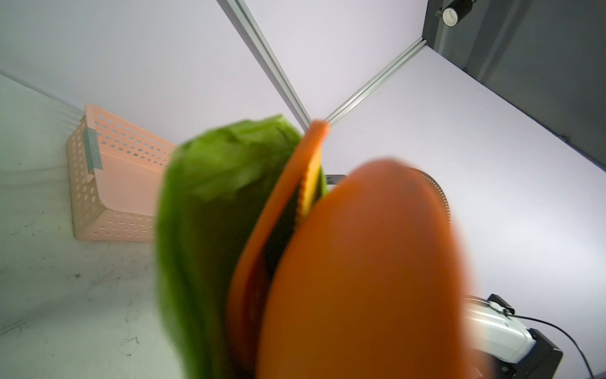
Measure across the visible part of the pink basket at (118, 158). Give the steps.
Physical size ≈ 21.5 cm
Opposite edges: (98, 239), (127, 121)
Size in pixels = √((127 − 98)² + (239 − 121)²) = 122 px
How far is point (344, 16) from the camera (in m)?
0.61
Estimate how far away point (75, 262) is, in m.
0.28
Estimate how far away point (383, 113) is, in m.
0.85
